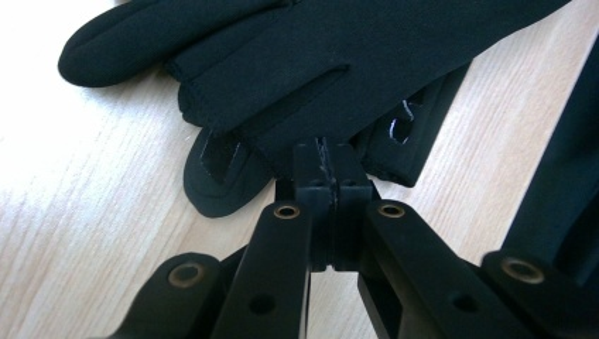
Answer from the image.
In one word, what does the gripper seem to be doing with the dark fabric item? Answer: grasping
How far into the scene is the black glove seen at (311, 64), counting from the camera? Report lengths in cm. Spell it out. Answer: eleven centimetres
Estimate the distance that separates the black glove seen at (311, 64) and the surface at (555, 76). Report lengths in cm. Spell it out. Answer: thirteen centimetres
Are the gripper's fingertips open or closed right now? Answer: closed, or nearly so
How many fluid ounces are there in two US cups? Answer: 16 fluid ounces
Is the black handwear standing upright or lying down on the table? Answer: lying down
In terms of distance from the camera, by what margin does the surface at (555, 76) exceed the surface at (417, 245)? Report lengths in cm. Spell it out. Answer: nine centimetres
